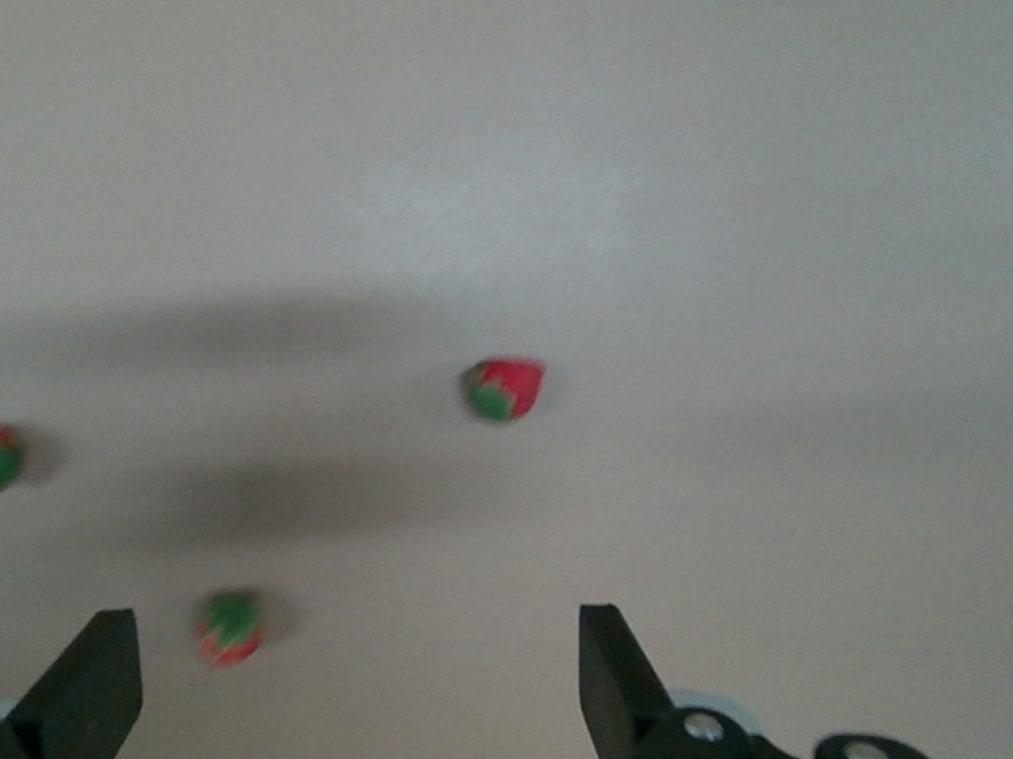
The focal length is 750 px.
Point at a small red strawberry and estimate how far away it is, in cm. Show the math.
Position in the image: (502, 384)
Edge pixels: (465, 390), (539, 390)
Span in the image = 539 - 465 = 74 px
Actual span ~ 3.5 cm
Depth = focal length * actual span / span in the image = 750 * 3.5 / 74 = 35.5 cm
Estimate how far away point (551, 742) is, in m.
0.39
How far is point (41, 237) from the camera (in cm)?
35.5
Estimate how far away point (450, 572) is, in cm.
38.0
